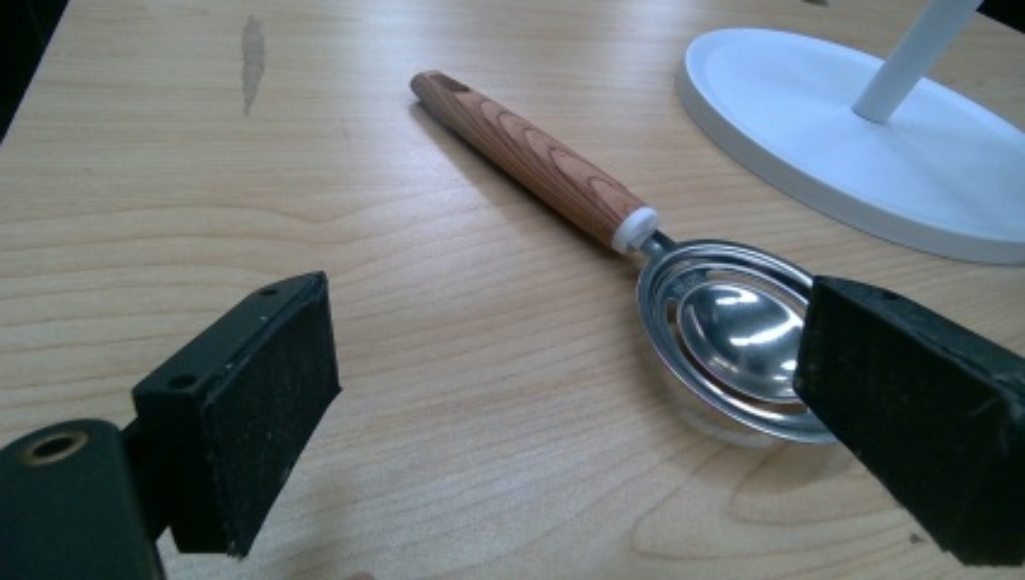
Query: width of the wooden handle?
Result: 1.9 cm
